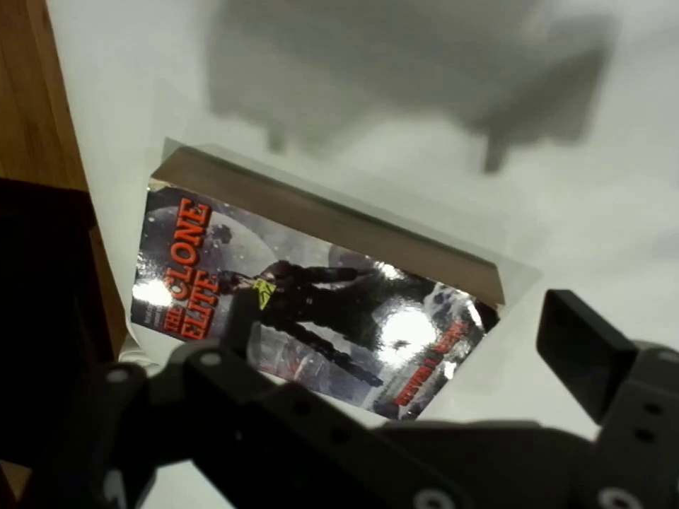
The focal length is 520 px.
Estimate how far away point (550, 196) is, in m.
0.241
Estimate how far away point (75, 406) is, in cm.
9.9
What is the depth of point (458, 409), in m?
0.326
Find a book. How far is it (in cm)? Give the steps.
Position in the image: (372, 324)
Edge pixels: (143, 228), (470, 351)
Size in the image = sqrt((470 - 143)^2 + (351 - 228)^2) = 349 px
Physical size: about 16.8 cm
Distance from the camera = focal length * physical size / size in the image = 520 * 16.8 / 349 = 25.0 cm
